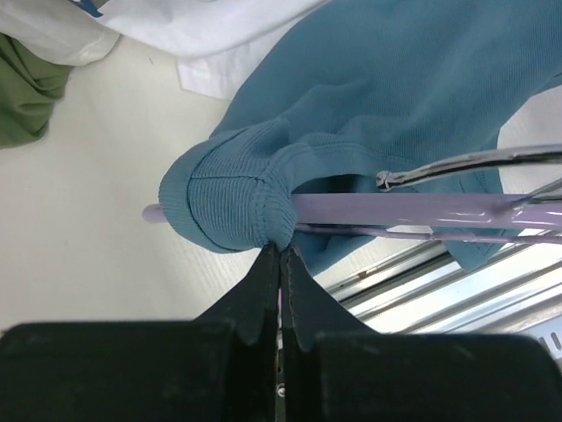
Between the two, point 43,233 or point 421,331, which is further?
point 43,233

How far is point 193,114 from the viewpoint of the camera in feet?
1.223

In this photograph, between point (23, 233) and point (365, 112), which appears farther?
point (23, 233)

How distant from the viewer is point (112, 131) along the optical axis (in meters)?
0.385

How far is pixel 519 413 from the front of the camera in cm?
3.0

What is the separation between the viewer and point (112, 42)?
0.359 meters

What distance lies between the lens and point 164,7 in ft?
1.004

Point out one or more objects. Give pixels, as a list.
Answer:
- lavender hanger (402, 209)

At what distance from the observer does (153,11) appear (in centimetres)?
30.5

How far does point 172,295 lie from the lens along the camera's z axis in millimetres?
404

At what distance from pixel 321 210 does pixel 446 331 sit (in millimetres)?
121

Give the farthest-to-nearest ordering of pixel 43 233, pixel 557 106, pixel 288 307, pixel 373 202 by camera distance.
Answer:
1. pixel 43 233
2. pixel 557 106
3. pixel 373 202
4. pixel 288 307

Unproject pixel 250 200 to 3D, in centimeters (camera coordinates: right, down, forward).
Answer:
(-1.1, -0.4, 14.2)

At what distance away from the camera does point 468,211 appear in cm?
13.2

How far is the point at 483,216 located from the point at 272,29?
0.276m

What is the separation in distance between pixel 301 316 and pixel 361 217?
0.246 feet

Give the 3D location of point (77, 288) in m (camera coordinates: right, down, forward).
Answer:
(-0.220, 0.083, 0.416)

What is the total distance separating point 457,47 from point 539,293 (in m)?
0.239
